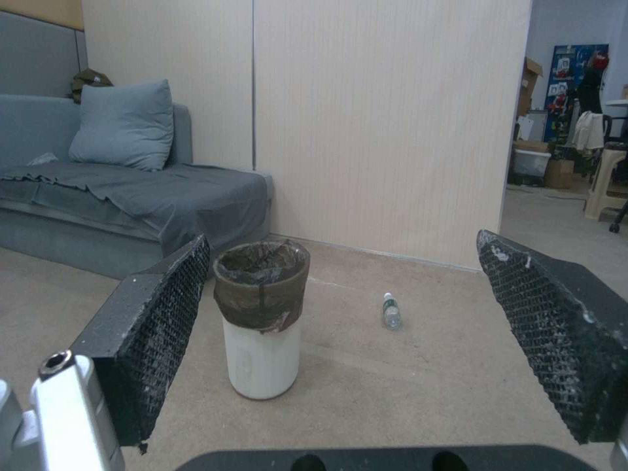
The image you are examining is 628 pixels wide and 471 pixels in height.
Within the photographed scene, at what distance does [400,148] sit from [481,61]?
18.20 inches

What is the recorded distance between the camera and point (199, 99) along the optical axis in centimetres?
203.1

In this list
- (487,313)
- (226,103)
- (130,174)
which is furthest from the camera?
(226,103)

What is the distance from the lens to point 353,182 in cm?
181.8

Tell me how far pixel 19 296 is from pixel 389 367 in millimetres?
1436

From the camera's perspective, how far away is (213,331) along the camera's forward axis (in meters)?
1.13

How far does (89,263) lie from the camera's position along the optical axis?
58.27 inches

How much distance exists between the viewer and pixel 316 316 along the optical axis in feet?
4.08

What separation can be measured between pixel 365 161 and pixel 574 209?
259.0cm

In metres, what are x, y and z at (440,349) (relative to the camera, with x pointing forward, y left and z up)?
(1.093, -0.431, -0.289)

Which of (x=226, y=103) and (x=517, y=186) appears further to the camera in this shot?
(x=517, y=186)

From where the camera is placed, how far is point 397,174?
5.641ft

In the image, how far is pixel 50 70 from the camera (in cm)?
205.4

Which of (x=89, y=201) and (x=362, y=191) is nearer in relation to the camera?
(x=89, y=201)

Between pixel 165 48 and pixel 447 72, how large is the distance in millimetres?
1699

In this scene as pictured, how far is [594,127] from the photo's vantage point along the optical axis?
410.4 cm

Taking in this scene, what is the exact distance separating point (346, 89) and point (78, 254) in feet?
4.77

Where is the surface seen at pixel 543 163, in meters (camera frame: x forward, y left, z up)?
(3.707, -2.683, 0.654)

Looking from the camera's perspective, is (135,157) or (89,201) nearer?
(89,201)

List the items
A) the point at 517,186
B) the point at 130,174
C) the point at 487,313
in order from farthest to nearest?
the point at 517,186, the point at 130,174, the point at 487,313

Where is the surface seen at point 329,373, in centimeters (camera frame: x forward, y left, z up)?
(97.4, -4.3, -31.3)

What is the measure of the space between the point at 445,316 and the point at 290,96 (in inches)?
47.56

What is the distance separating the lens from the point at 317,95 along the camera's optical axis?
1763 mm
